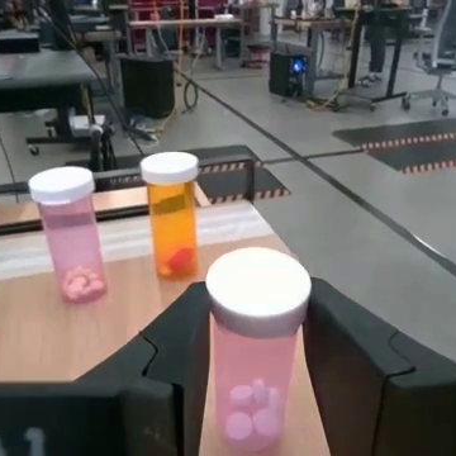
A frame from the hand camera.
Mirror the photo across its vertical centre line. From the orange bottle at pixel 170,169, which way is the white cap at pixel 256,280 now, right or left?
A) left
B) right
A)

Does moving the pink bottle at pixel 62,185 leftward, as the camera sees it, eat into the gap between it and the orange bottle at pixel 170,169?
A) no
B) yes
A)

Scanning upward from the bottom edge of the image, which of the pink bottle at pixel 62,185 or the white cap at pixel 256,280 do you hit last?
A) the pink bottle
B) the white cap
A)

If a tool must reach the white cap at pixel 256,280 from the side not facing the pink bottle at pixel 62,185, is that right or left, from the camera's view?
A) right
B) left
A)

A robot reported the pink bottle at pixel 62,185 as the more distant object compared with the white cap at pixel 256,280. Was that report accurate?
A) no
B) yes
B)

